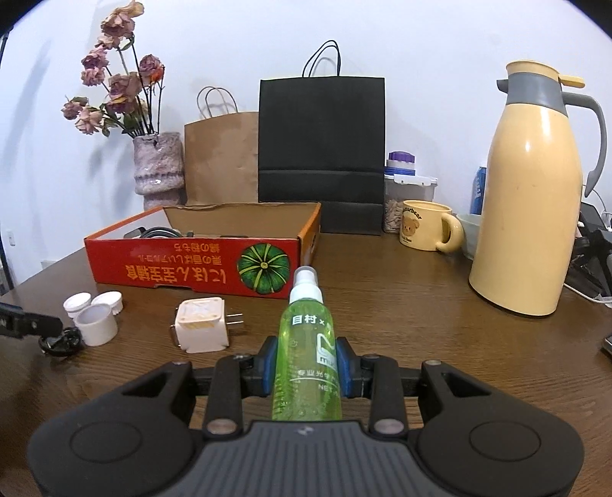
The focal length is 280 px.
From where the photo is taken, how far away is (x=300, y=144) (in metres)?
0.522

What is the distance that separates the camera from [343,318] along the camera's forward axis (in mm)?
285

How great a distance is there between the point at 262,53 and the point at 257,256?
22.92 inches

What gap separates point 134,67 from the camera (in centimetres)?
56.0

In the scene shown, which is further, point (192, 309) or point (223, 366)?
point (192, 309)

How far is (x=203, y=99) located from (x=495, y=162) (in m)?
0.679

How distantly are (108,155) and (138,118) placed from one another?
0.292 meters

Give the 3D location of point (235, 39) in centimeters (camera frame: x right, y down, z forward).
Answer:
(-18.3, -60.4, 52.1)

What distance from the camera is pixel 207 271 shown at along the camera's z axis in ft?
1.035

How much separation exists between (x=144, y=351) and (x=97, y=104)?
0.922m

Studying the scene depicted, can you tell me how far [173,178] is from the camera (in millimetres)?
610

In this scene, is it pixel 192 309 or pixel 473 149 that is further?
pixel 473 149

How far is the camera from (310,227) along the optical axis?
1.125 feet

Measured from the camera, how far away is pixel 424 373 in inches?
3.34

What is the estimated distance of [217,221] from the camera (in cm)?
53.0

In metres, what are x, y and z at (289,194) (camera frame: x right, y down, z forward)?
(-0.037, -0.166, 0.564)

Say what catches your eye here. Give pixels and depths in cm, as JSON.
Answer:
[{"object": "yellow bear mug", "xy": [426, 226], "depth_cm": 46.3}, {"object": "green spray bottle", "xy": [308, 344], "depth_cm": 12.3}, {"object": "tall cream thermos jug", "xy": [535, 191], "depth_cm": 22.4}]

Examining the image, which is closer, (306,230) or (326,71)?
(306,230)
